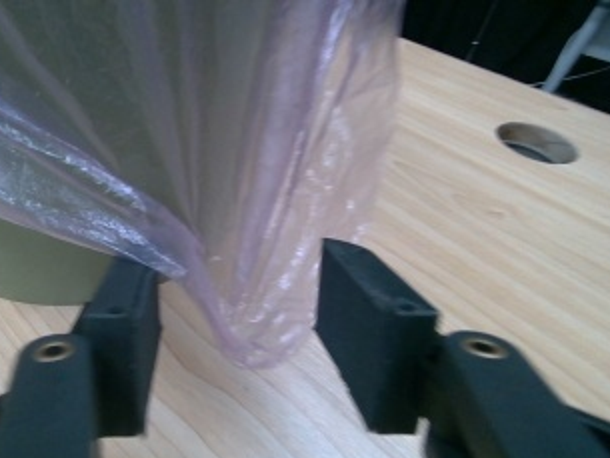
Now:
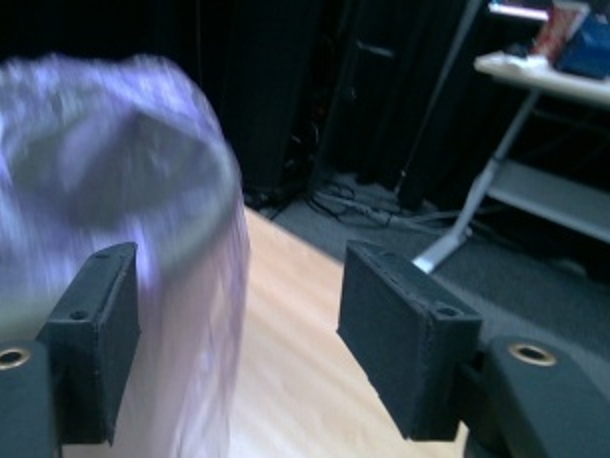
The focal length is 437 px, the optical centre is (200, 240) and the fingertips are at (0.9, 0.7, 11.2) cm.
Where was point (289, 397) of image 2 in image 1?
[406, 173]
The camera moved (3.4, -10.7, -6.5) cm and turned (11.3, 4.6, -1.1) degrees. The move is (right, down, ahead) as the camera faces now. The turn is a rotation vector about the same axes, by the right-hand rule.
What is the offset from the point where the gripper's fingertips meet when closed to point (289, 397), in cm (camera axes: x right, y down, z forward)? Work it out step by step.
Match in image 1: (406, 173)
Lens distortion: small
Corrected for the turn = (406, 173) rotated by (-11.3, -4.6, 1.1) degrees = (363, 264)
Shift in y = 264 - 397 = -133 px
Pixels from centre = 264 - 240 = 24 px
Depth = (focal length · move down - pixels from centre · move ahead) / shift = (437 · (-10.7) - 24 · (-6.5)) / (-133) = (-4675.9 - (-156)) / (-133) = -4519.9 / (-133) = 34.0 cm
Right of the camera = (x - centre x) · depth / focal length = (289 - 200) · 34.0 / 437 = 6.9 cm
Down from the camera = (y - centre y) · depth / focal length = (397 - 240) · 34.0 / 437 = 12.2 cm
From the fingertips = (right, down, depth) - fingertips = (6.9, 12.2, 34.0) - (0.9, 0.7, 11.2) = (6.0, 11.5, 22.8) cm
If I closed now, would that point be between the fingertips? no
